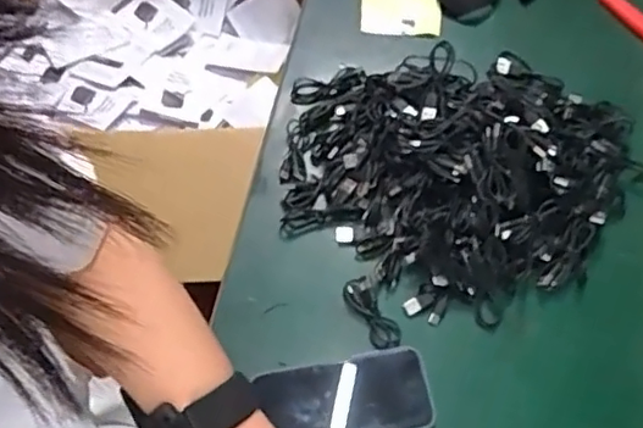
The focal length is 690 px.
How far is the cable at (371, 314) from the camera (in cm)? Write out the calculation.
Opposite edges: (352, 279), (389, 348)
True size ≈ 6.9 cm
Apparent size = √((389 − 352)² + (348 − 279)²) = 78 px
Depth = focal length × true size / apparent size = 690 × 6.9 / 78 = 61.0 cm
